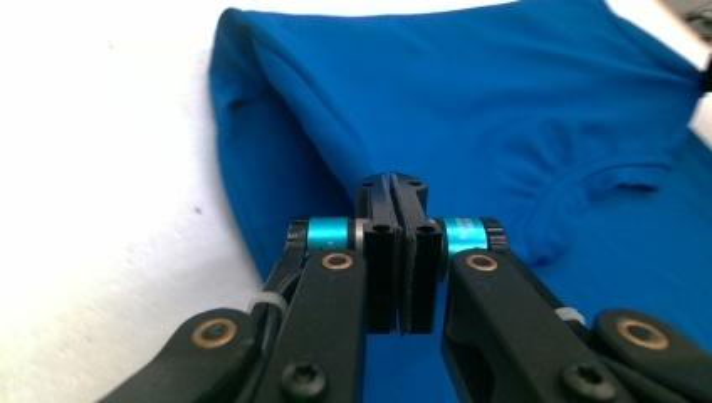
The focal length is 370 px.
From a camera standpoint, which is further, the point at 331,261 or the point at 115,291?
the point at 115,291

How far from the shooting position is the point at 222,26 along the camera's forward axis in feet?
0.568

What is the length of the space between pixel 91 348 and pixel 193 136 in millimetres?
84

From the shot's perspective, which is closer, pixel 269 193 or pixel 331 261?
pixel 331 261

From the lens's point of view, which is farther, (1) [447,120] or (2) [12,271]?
(1) [447,120]

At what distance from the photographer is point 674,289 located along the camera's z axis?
0.653 feet

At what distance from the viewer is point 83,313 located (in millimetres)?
111

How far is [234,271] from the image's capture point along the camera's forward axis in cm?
13.1

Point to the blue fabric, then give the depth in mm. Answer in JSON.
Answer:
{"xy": [504, 101], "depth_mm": 219}

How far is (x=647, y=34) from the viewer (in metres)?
0.323

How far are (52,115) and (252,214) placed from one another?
0.084 meters

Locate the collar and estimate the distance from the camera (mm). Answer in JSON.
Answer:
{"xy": [620, 172], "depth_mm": 227}

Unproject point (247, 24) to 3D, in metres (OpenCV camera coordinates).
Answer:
(-0.049, -0.080, 0.164)

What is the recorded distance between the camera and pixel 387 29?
21.3 centimetres

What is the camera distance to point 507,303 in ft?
0.208

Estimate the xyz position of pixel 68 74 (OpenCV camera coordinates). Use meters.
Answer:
(-0.116, -0.051, 0.145)

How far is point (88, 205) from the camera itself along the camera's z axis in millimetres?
125

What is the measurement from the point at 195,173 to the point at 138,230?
0.098 ft

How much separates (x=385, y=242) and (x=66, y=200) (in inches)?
4.47
